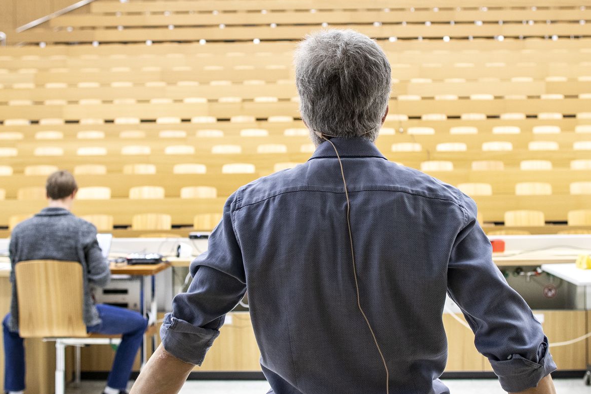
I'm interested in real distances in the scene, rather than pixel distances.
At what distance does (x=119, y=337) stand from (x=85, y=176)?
246 centimetres

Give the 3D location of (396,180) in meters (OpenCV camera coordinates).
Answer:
(0.12, -0.02, 0.69)

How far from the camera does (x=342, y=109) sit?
2.39 feet

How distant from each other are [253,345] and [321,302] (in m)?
2.47

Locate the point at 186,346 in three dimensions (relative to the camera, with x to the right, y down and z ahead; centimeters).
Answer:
(-12, 17, 72)

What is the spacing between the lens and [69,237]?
2.51 m

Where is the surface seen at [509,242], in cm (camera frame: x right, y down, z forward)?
(119, 25, 327)

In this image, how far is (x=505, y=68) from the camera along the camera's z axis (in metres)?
6.63

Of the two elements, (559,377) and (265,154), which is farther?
(265,154)

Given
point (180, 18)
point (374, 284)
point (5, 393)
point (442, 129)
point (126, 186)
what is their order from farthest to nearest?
point (180, 18) > point (442, 129) > point (126, 186) > point (5, 393) > point (374, 284)

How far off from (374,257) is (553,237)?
9.60 ft

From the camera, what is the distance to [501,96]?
637 centimetres

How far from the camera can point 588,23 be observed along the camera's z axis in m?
7.83

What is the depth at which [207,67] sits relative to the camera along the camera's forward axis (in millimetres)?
7131

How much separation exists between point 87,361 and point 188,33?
618cm

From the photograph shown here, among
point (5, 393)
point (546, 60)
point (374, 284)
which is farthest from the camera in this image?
point (546, 60)

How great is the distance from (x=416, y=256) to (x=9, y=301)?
2647 millimetres

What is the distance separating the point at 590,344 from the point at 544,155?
2340mm

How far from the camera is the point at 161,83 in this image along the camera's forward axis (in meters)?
6.82

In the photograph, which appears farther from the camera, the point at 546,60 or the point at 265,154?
the point at 546,60

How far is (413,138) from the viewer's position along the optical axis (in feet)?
17.8

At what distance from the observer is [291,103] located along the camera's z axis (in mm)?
6195

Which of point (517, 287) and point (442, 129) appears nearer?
point (517, 287)
